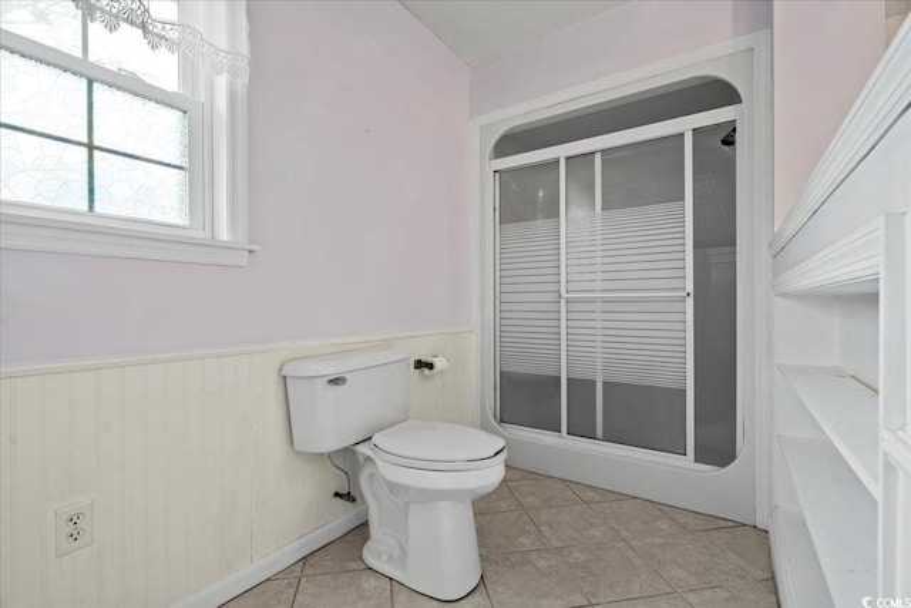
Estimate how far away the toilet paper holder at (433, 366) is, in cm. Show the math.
Edges: (413, 368), (448, 363)
Real span ≈ 17.0 cm
Apparent span = √((448 − 413)² + (368 − 363)²) = 35 px
Focal length ≈ 450 px
Distance = focal length × real span / apparent span = 450 × 17.0 / 35 = 218.6 cm
